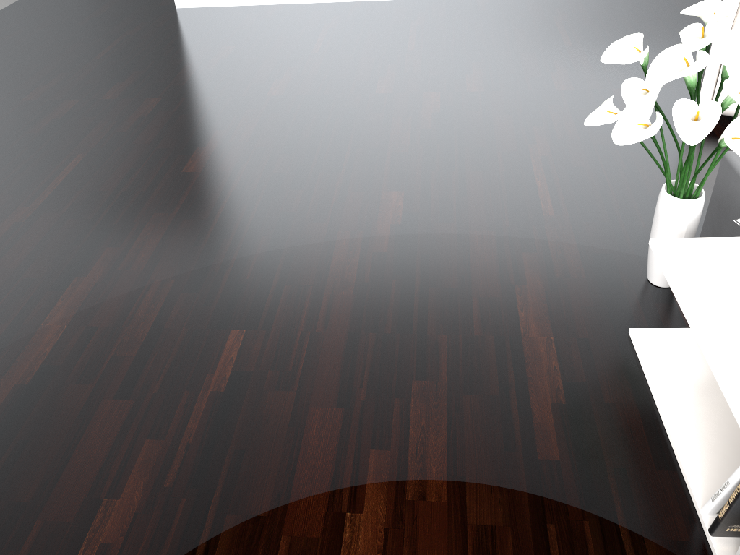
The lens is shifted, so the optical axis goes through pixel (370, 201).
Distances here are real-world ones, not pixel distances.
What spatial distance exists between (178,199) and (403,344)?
3.68ft

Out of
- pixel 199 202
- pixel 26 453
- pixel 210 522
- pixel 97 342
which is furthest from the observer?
pixel 199 202

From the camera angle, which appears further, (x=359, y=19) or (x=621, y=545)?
(x=359, y=19)

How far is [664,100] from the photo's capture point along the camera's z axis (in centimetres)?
278

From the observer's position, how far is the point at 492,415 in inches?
59.1

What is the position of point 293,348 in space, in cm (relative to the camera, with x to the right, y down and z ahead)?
(-21, 40, 172)

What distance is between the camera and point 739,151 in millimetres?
1351

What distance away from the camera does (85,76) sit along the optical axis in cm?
348

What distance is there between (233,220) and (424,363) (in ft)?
3.04

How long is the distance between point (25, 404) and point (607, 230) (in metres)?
1.75

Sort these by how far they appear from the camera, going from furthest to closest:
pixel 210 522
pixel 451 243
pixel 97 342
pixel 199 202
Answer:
pixel 199 202 → pixel 451 243 → pixel 97 342 → pixel 210 522

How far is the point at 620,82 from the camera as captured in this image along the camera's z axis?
297 cm

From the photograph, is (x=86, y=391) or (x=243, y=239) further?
(x=243, y=239)

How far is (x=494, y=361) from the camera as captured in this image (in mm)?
1637

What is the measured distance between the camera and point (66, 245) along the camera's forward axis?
7.17ft

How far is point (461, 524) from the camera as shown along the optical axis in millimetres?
1292

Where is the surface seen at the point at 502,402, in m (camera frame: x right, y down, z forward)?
(0.32, 0.48, 1.53)

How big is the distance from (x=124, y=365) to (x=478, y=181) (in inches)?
52.7

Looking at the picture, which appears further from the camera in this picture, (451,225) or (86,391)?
(451,225)

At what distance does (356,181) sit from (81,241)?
991mm

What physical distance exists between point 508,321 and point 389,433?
48 centimetres

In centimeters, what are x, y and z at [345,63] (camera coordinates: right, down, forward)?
(-13, -73, 338)

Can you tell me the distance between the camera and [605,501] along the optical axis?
1.31 m
